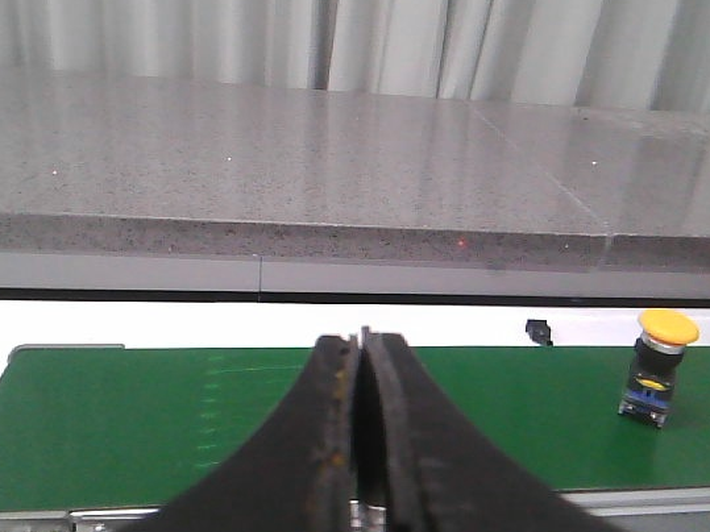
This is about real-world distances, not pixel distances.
| Distance (point column 386, row 508, point column 254, row 185) | 67.9 centimetres |
| distance from point column 564, row 171 to point column 611, row 121 | 37.8 centimetres |
| point column 564, row 171 distance to camera | 88.8 centimetres |
| measured depth of point column 684, row 207 | 79.6 centimetres |
| nearer of point column 611, row 121 and point column 125, row 260 | point column 125, row 260 |
| point column 684, row 207 to point column 569, row 199 dist | 14.4 centimetres |
